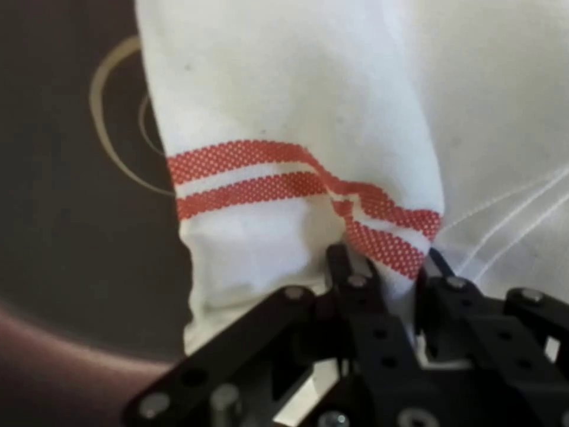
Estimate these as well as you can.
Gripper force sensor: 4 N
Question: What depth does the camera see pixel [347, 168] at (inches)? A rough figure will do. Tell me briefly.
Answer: Pixel [347, 168] appears at a camera distance of 6 in.

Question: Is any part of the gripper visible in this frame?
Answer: Yes, at the bottom

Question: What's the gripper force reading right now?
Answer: 4 N

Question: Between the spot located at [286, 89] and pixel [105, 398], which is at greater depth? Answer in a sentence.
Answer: Of the spot located at [286, 89] and pixel [105, 398], the one farther from the camera is pixel [105, 398].

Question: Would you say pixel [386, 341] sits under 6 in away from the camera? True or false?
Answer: True

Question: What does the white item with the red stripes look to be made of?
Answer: Woven fabric

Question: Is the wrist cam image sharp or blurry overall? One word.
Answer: Blurry

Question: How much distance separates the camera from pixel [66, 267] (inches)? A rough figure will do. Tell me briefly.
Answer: Pixel [66, 267] is at a depth of 7 in.

